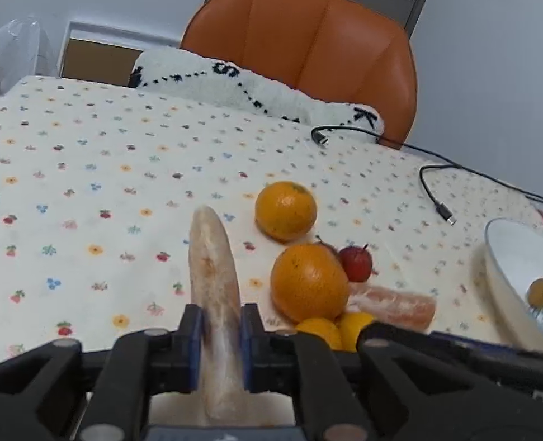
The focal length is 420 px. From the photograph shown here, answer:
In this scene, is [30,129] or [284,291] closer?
[284,291]

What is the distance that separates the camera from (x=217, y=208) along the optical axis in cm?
27.1

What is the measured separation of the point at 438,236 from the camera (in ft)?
1.172

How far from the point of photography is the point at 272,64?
804 millimetres

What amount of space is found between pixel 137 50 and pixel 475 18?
124.9 cm

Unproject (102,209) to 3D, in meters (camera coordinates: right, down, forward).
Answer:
(-0.097, -0.006, 0.227)

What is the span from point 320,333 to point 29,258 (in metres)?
0.143

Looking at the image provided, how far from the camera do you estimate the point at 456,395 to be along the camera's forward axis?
6.9 cm

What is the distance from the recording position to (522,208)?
0.543m

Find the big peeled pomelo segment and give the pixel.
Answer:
(215, 283)

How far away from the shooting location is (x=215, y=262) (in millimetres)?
150

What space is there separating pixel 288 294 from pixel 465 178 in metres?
0.445

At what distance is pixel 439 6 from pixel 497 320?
5.251 ft

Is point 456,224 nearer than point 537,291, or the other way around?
point 537,291

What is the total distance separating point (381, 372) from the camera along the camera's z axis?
0.274ft

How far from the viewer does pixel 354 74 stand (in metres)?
0.794

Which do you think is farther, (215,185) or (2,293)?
(215,185)

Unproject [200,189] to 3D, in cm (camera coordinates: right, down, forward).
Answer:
(-4.8, -2.1, 28.1)
